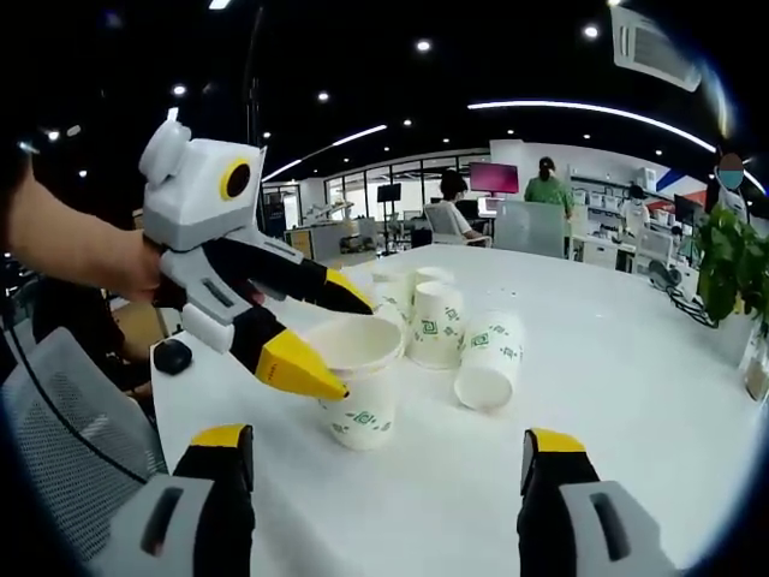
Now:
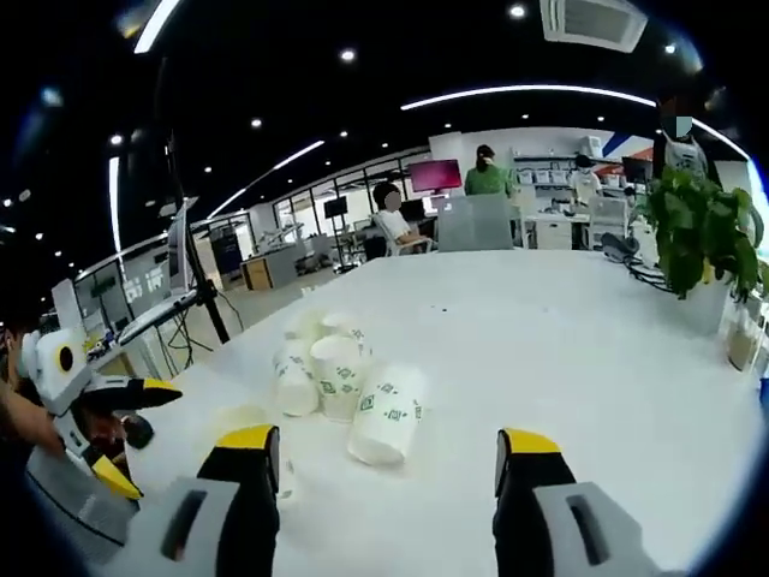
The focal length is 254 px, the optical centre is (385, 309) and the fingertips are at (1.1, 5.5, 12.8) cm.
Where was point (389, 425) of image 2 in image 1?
[504, 360]
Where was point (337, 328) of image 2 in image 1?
[436, 277]
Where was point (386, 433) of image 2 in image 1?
[502, 366]
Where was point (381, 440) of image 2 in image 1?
[499, 371]
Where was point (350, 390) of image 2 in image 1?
[450, 333]
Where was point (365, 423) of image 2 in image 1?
[481, 356]
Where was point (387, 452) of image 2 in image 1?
[498, 387]
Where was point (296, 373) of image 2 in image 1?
[391, 312]
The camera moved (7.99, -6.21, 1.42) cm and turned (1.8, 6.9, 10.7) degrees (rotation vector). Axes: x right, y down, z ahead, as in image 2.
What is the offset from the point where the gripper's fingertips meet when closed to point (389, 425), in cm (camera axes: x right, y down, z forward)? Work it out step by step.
Same point in image 1: (504, 360)
Lens distortion: too large to triangulate
Estimated depth ≈ 18.9 cm
Right of the camera ≈ 0.3 cm
Down from the camera ≈ 9.3 cm
From the fingertips = (right, down, depth) − fingertips = (0.3, 9.3, 18.9) − (1.1, 5.5, 12.8) = (-0.8, 3.8, 6.1) cm
Between the fingers? no
